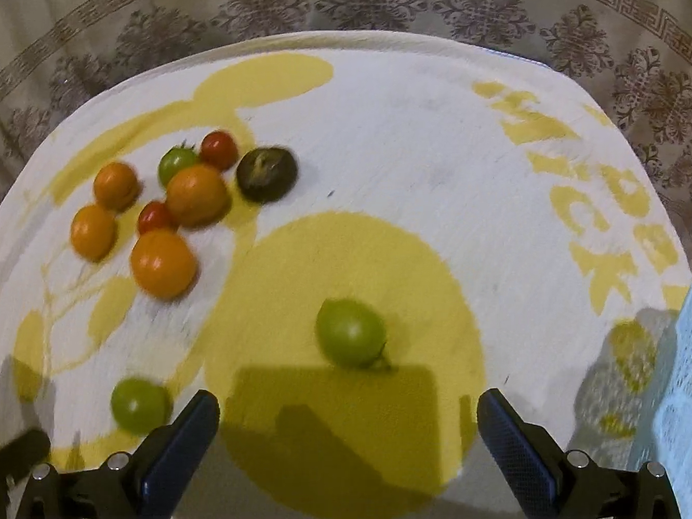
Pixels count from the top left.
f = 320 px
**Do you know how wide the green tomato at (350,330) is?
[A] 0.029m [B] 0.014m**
[A]

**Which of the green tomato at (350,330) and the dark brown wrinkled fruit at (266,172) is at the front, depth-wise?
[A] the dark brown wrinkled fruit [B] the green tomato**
[B]

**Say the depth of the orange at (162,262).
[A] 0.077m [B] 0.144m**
[B]

